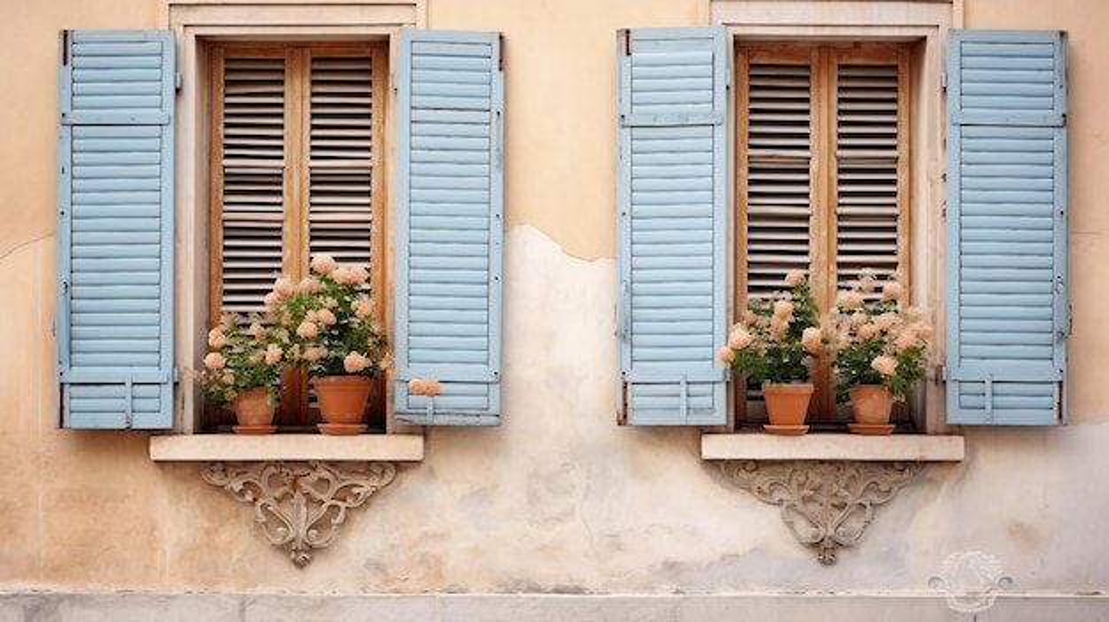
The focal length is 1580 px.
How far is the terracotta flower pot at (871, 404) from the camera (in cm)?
727.7
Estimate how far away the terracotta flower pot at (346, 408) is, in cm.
728.9
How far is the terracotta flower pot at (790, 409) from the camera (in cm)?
723.4
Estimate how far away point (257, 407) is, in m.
7.344
